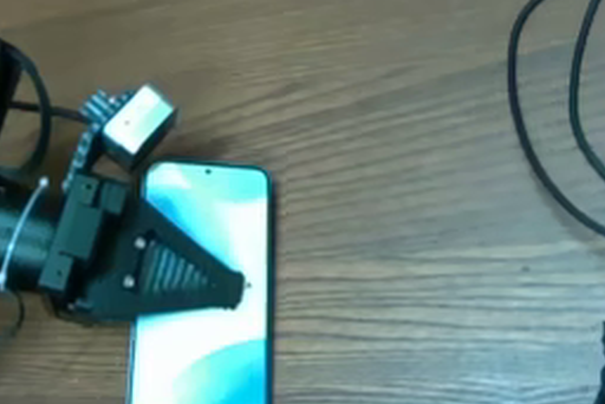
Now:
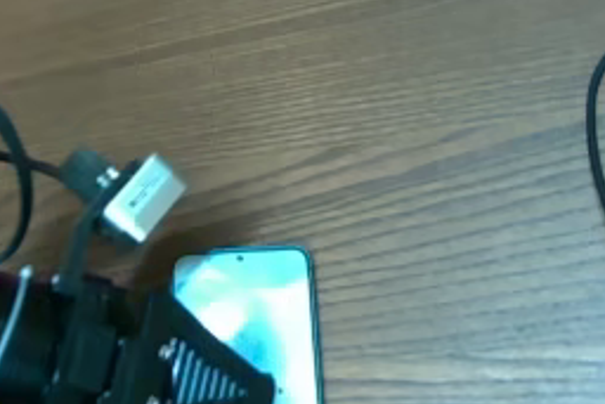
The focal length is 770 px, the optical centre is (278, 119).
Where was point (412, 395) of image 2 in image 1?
[348, 290]
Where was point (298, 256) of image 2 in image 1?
[259, 175]
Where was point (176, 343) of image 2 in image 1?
[149, 237]
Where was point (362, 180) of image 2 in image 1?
[315, 112]
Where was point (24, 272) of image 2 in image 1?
moved
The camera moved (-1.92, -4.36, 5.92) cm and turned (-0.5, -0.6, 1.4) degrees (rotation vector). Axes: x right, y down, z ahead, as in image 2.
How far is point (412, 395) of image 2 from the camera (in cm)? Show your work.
In image 1: (348, 290)
Lens distortion: small
Corrected for the turn = (348, 290) rotated by (0.5, 0.6, -1.4) degrees = (360, 281)
Shift in y = 281 - 395 = -114 px
Pixels from centre = 281 - 119 = 162 px
Depth = (focal length × move down - pixels from centre × move ahead) / shift = (770 × (-4.36) - 162 × 5.92) / (-114) = (-3357.2 - 959.04) / (-114) = -4316.24 / (-114) = 37.9 cm
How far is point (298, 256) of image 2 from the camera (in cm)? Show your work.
In image 1: (259, 175)
Lens distortion: small
Corrected for the turn = (259, 175) rotated by (0.5, 0.6, -1.4) degrees = (268, 169)
Shift in y = 169 - 256 = -87 px
Pixels from centre = 169 - 119 = 50 px
Depth = (focal length × move down - pixels from centre × move ahead) / shift = (770 × (-4.36) - 50 × 5.92) / (-87) = (-3357.2 - 296) / (-87) = -3653.2 / (-87) = 42.0 cm
